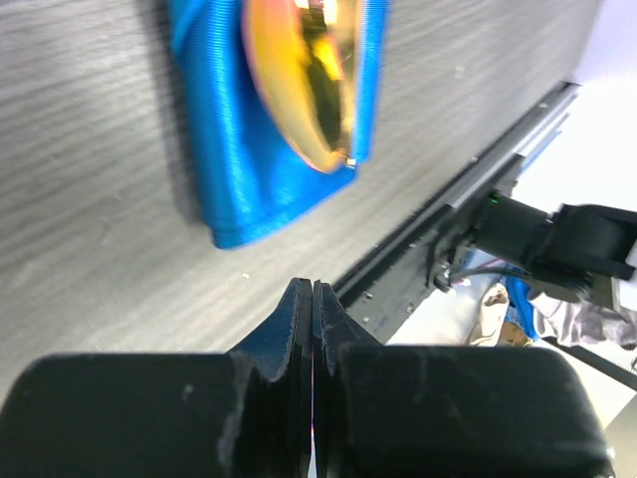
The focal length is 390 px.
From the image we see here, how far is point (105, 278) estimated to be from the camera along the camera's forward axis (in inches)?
5.05

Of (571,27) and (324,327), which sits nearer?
(324,327)

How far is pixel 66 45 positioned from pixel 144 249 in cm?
6.5

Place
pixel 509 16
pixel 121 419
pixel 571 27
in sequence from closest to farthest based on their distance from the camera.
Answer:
pixel 121 419, pixel 509 16, pixel 571 27

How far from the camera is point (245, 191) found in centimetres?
13.3

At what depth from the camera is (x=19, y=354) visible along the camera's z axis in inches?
4.63

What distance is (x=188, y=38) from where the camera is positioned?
0.101m

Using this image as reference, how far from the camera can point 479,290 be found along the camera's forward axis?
0.673 m

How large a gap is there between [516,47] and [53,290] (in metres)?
0.355

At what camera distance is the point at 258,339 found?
3.49 inches

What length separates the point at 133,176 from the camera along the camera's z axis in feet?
0.395

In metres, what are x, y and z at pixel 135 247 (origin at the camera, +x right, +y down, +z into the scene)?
(-0.062, 0.002, 0.132)

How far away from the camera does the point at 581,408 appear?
31 mm

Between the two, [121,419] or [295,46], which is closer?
[121,419]

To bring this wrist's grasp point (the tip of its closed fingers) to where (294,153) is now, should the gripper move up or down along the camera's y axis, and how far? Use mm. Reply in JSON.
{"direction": "up", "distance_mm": 51}

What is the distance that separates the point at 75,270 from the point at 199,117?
0.061 m

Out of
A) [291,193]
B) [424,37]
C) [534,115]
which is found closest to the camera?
[291,193]

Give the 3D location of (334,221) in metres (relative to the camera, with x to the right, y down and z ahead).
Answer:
(0.009, -0.011, 0.222)

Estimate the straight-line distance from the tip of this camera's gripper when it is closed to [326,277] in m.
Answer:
0.095

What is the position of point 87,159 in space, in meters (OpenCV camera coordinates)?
(-0.065, -0.023, 0.108)

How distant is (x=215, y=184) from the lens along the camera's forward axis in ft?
0.420

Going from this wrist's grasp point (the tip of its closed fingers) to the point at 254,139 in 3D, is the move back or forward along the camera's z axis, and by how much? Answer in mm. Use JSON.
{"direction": "back", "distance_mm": 22}

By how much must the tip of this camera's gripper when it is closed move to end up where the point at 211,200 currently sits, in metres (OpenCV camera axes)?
(-0.033, -0.032, -0.018)

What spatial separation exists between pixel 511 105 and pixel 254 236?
0.331 metres

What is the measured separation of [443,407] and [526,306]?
2.717 ft

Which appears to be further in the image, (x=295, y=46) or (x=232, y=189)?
(x=232, y=189)

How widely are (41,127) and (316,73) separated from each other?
7.3 cm
